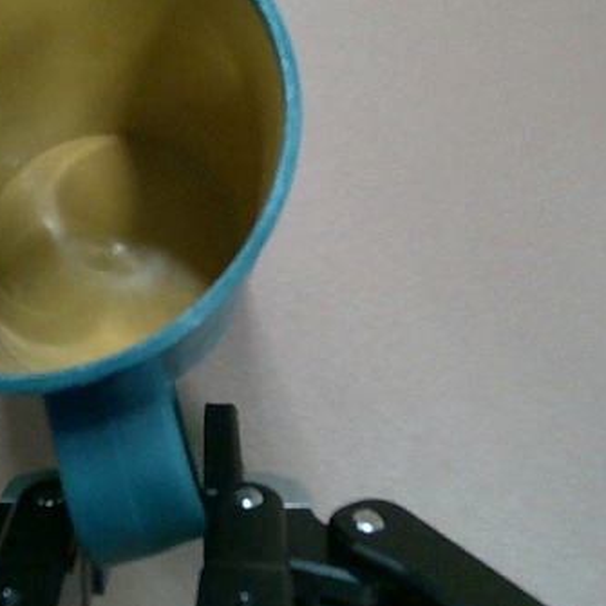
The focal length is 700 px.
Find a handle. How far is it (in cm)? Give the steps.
Pixel: (118, 426)
Edge pixels: (61, 481), (188, 449)
Span in the image = √((188 - 61)² + (481 - 449)²) = 131 px
Physical span ≈ 2.0 cm
Depth = focal length · physical span / span in the image = 700 · 2.0 / 131 = 10.7 cm
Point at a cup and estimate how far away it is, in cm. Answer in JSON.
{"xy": [26, 113], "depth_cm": 17.3}
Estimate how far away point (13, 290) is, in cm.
18.8
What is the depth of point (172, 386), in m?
0.133
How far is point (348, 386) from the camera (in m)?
0.204
